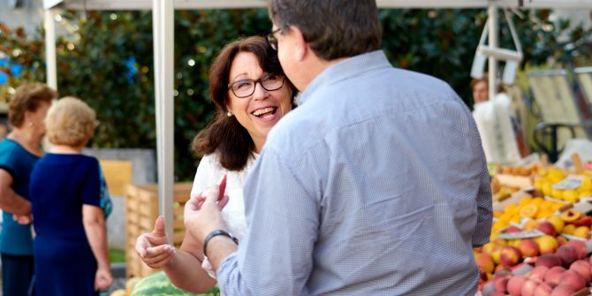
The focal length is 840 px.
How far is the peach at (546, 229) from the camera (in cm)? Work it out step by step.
Endpoints: (538, 223), (556, 234)
Real size ≈ 9.9 cm
Size in pixels = √((556 - 538)² + (234 - 223)²) = 21 px
Depth = focal length × real size / size in pixels = 840 × 9.9 / 21 = 396.0 cm
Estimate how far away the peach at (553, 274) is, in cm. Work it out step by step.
Endpoints: (561, 267), (551, 285)
Real size ≈ 8.9 cm
Size in pixels = √((561 - 551)² + (285 - 267)²) = 21 px
Depth = focal length × real size / size in pixels = 840 × 8.9 / 21 = 356.0 cm
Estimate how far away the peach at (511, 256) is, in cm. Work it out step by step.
Endpoints: (499, 256), (521, 256)
Real size ≈ 10.5 cm
Size in pixels = 521 - 499 = 22 px
Depth = focal length × real size / size in pixels = 840 × 10.5 / 22 = 400.9 cm
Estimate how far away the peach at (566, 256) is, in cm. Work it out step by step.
Endpoints: (558, 248), (569, 265)
Real size ≈ 9.4 cm
Size in pixels = √((569 - 558)² + (265 - 248)²) = 20 px
Depth = focal length × real size / size in pixels = 840 × 9.4 / 20 = 394.8 cm
